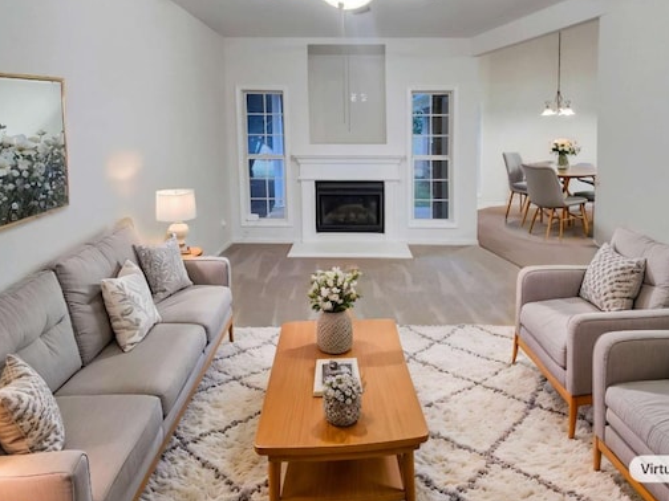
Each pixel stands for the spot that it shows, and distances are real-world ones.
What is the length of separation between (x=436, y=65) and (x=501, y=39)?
1110 millimetres

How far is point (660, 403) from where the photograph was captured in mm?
2476

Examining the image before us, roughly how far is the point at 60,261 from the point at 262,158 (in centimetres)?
515

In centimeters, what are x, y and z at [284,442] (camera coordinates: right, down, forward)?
(-18, 71, 238)

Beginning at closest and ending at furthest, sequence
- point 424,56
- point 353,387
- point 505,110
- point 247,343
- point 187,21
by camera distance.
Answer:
point 353,387, point 247,343, point 187,21, point 424,56, point 505,110

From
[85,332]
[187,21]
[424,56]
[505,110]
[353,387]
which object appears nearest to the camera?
[353,387]

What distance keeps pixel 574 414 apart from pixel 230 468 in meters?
1.68

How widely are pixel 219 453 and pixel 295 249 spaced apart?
482cm

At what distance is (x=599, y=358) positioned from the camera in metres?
2.76

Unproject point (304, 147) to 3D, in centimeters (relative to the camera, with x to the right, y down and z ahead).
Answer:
(-38, -131, 810)

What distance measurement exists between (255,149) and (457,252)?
9.52ft

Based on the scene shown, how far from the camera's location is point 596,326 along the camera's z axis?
3064 mm

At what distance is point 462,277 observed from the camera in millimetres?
6381

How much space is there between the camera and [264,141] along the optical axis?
8210 mm

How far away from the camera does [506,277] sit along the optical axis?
250 inches

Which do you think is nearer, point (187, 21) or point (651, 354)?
point (651, 354)

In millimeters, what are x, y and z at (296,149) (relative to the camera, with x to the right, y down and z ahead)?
(-479, -1296, 8095)

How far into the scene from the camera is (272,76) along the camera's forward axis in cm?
792

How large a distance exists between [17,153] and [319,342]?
172 centimetres

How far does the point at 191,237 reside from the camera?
6.31m

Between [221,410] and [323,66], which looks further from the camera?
[323,66]

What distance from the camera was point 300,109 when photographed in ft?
26.3

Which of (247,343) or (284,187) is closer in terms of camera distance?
(247,343)
